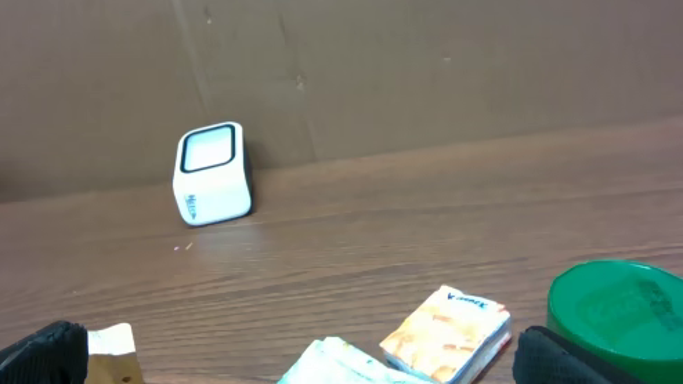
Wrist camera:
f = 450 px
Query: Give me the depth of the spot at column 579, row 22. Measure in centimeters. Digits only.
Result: 52.4
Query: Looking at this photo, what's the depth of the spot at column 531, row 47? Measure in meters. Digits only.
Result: 0.543
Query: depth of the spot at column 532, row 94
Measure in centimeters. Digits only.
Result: 56.9
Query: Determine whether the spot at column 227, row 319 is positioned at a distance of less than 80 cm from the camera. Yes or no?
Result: Yes
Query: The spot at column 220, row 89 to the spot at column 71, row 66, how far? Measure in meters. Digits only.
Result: 0.243
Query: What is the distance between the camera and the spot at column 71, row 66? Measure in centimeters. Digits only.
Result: 64.3
